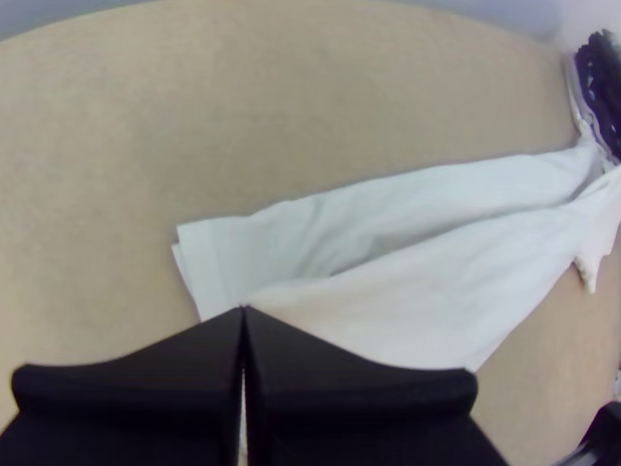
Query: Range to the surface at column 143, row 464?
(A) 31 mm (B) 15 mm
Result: A
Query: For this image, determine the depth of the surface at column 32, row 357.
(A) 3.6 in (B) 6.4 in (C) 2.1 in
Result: B
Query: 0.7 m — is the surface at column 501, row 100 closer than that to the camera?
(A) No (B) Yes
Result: B
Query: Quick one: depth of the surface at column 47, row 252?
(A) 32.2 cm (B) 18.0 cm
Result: B
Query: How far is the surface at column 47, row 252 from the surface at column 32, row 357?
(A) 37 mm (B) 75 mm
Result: B
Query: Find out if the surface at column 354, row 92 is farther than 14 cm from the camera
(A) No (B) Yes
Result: B
